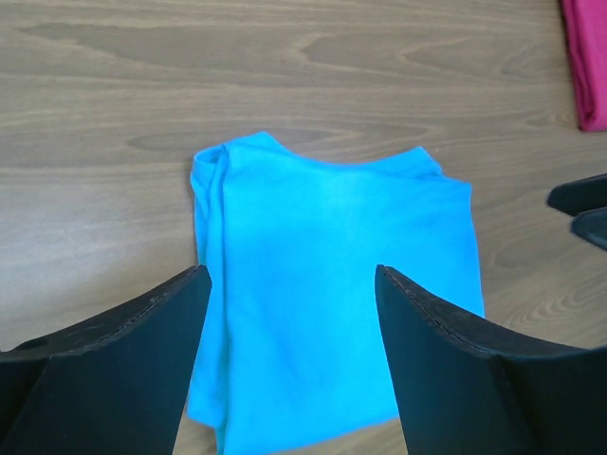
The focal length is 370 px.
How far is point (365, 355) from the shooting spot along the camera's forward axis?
0.29m

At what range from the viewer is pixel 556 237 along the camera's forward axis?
0.42 meters

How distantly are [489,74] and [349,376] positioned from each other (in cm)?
34.6

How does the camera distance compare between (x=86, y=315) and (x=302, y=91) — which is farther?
(x=302, y=91)

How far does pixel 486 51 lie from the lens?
1.303ft

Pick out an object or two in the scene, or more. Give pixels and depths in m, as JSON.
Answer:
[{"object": "shirt", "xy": [332, 285], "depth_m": 0.285}]

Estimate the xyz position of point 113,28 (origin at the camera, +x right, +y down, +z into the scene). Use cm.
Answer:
(-12.8, -13.6, 24.4)

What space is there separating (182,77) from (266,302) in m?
0.17

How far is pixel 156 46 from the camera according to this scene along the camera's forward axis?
0.838 feet

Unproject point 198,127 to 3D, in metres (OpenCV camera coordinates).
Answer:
(-0.077, -0.075, 0.264)

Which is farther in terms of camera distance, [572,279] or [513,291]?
[572,279]

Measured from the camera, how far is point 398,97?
342mm

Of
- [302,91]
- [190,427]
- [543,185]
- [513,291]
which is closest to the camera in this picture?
[190,427]

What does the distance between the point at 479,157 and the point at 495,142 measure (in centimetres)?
3.2

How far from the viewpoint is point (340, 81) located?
316 millimetres

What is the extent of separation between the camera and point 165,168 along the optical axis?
0.828 feet

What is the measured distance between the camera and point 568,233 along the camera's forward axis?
0.43 m

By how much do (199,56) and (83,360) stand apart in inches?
10.00
